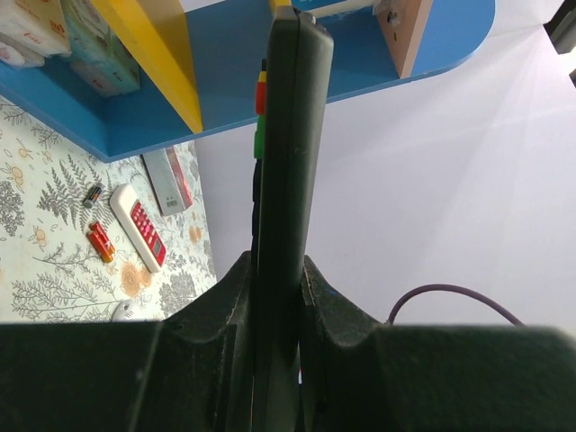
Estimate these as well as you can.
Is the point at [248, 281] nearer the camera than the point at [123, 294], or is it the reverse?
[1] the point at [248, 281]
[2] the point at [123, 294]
[1] the point at [248, 281]
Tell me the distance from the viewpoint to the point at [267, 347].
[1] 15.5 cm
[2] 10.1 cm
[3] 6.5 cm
[2] 10.1 cm
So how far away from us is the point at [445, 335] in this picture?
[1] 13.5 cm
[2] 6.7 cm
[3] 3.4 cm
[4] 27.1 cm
[3] 3.4 cm
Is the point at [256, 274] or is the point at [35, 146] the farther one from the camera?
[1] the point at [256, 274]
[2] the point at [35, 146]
[2] the point at [35, 146]
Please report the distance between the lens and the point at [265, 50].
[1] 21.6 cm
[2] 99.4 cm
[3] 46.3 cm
[3] 46.3 cm
